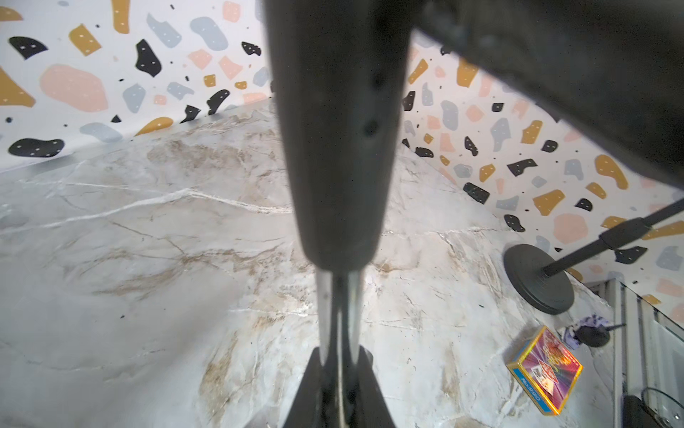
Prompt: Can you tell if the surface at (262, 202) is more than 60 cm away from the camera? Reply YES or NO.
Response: NO.

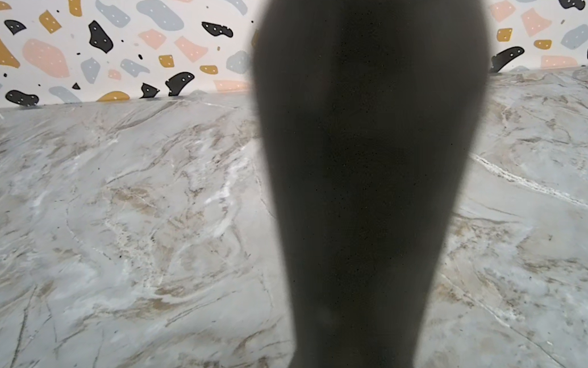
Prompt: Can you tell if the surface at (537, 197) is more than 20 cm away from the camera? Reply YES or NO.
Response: YES.

